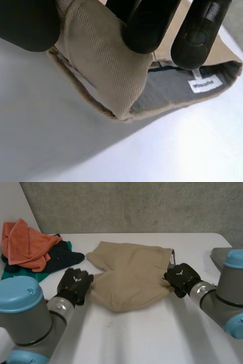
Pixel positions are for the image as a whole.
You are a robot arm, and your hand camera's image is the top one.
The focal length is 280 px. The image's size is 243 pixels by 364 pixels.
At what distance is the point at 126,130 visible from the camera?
23.4 cm

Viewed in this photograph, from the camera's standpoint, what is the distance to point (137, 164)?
224mm

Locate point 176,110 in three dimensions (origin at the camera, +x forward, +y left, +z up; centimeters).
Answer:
(30.2, -5.7, -1.9)

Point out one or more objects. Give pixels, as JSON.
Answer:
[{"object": "shorts", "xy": [106, 56]}]

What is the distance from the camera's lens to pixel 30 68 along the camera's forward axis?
0.645ft

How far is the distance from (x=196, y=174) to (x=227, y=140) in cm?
9.6

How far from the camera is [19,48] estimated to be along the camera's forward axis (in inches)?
7.82

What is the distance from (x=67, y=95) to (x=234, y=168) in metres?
0.21

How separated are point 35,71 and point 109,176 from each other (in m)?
0.09

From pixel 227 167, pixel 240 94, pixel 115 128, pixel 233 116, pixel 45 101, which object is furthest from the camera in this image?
pixel 240 94

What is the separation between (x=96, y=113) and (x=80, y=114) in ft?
0.05

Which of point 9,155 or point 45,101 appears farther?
point 45,101

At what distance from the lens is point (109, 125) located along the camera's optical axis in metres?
0.22

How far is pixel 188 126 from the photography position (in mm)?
302

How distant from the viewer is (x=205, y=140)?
311 mm

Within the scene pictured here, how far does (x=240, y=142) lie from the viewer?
36.7 cm

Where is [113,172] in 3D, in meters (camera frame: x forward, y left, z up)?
(0.204, 0.006, -0.057)

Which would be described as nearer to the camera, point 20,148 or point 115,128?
point 20,148
